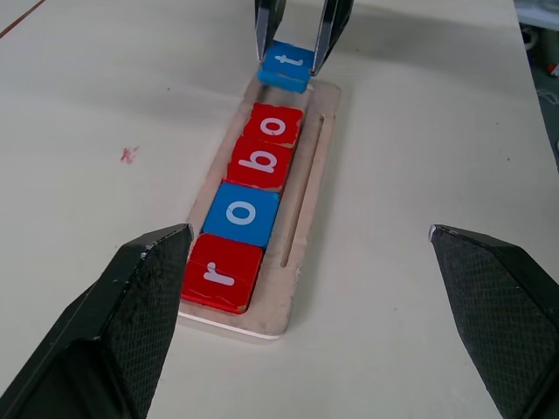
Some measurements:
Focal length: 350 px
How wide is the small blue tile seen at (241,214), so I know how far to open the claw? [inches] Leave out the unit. 1.2
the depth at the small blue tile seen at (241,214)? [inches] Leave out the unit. 6.5
